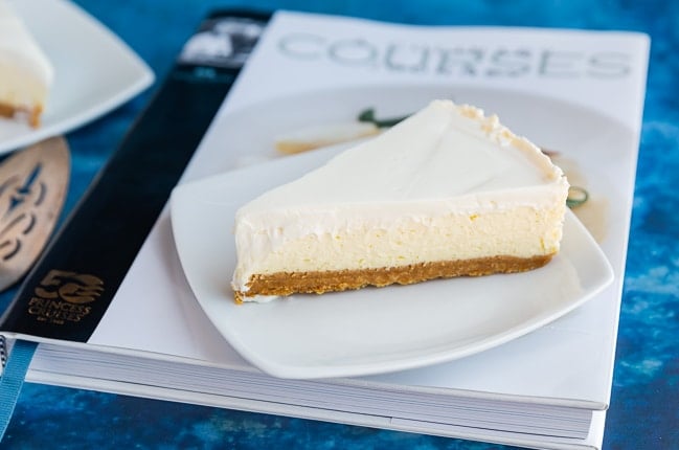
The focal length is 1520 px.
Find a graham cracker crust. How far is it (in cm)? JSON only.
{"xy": [385, 276], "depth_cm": 55.3}
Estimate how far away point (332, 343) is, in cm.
51.9
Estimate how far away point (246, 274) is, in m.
0.54
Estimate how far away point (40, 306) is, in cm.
55.1
